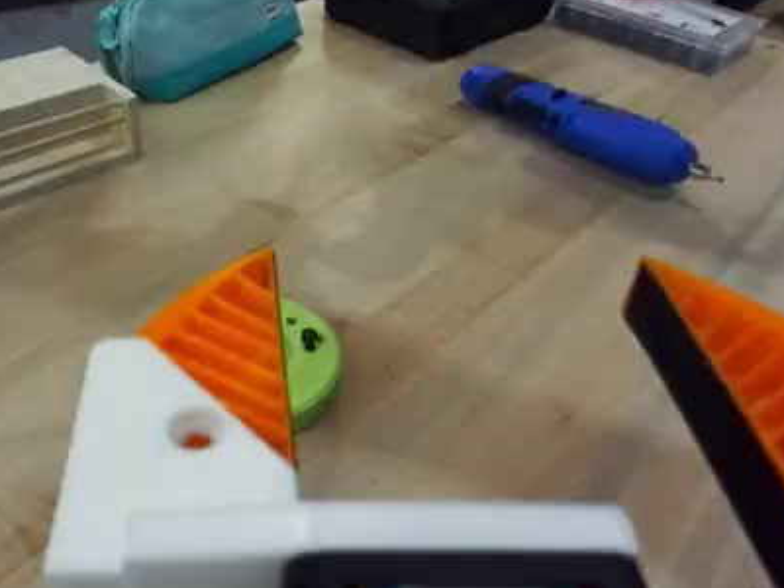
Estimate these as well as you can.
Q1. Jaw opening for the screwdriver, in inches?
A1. about 1.7 inches

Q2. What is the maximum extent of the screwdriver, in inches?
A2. about 8.4 inches

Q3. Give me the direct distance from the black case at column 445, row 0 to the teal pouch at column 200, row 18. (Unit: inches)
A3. about 9.7 inches

